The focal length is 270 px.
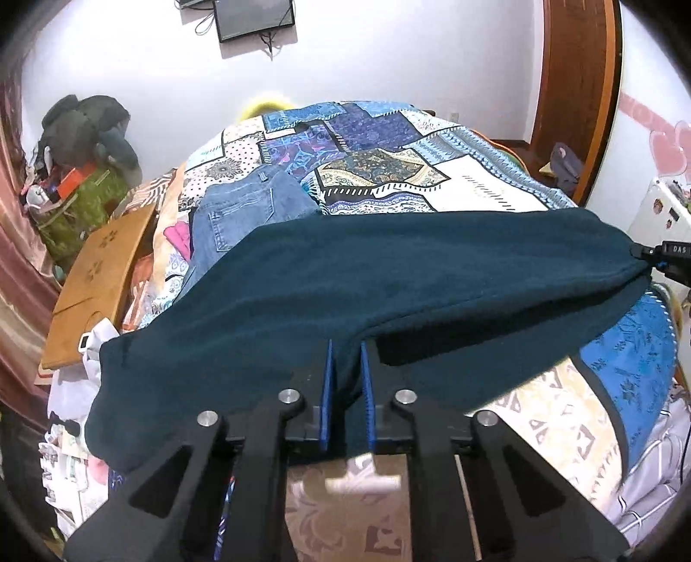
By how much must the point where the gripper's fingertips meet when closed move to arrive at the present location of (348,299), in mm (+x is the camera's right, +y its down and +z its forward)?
(2, -20, 59)

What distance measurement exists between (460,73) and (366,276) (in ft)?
6.311

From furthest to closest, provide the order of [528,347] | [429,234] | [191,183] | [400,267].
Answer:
[191,183] > [429,234] > [400,267] > [528,347]

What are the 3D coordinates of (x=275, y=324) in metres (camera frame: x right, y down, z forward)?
(-0.051, 0.034, 0.187)

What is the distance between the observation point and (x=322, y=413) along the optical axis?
75 mm

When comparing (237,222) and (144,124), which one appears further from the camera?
(144,124)

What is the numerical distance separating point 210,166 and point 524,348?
74.8cm

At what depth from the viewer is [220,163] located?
1.992 ft

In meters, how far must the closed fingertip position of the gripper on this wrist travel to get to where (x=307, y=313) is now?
0.065

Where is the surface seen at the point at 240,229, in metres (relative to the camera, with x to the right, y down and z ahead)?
(-0.159, -0.073, 0.372)

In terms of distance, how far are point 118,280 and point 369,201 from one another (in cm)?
55.2

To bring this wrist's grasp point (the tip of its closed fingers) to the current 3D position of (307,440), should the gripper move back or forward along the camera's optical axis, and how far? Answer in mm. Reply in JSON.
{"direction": "back", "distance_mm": 65}

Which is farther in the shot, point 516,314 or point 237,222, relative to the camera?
point 237,222

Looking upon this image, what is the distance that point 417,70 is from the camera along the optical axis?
1.247 meters

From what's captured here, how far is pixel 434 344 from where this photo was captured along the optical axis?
0.145 metres

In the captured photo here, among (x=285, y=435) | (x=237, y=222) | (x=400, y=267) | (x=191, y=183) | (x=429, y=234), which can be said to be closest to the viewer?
(x=285, y=435)

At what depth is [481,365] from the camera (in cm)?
13.3

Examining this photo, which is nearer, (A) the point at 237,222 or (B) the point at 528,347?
(B) the point at 528,347

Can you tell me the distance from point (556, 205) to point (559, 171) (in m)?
1.666

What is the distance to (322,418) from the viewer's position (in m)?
0.073

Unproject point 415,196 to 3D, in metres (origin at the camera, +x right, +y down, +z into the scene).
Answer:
(0.111, -0.133, 0.404)

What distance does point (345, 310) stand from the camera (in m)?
0.184

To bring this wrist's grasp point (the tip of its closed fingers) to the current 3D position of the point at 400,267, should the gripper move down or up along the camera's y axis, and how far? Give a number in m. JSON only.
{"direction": "up", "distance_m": 0.043}

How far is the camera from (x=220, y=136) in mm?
663

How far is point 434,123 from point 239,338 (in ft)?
2.267

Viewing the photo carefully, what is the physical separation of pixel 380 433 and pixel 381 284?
13.7 centimetres

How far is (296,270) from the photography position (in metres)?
0.232
